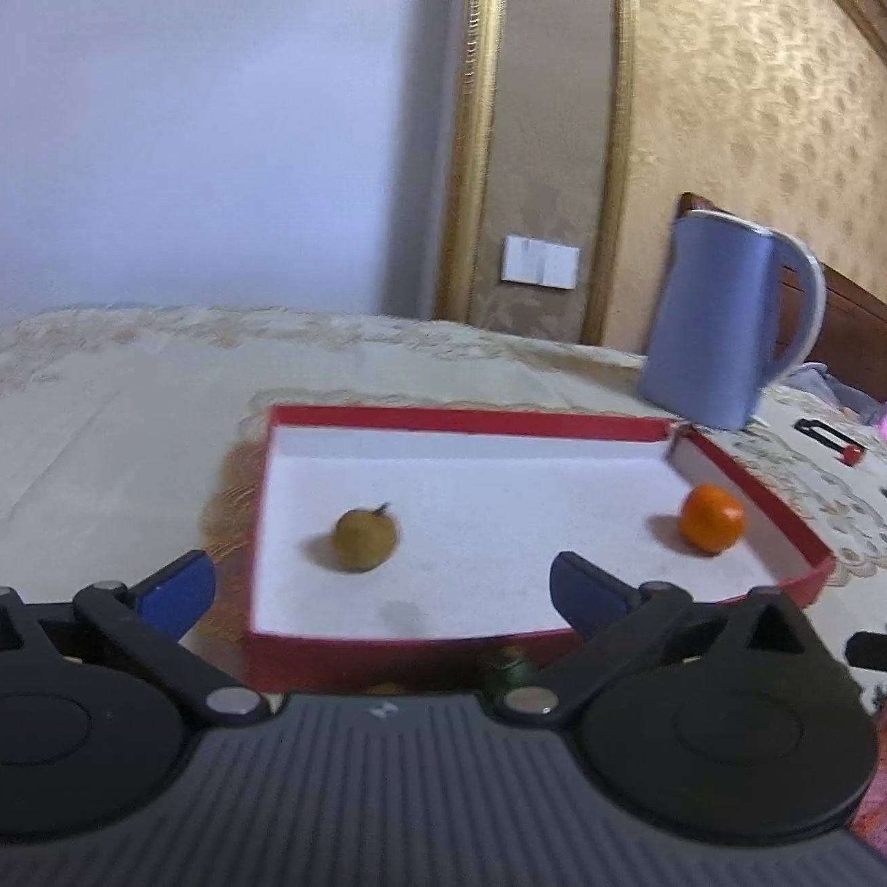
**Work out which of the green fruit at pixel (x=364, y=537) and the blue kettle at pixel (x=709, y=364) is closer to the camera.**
The green fruit

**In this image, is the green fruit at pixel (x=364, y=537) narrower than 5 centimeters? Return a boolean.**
True

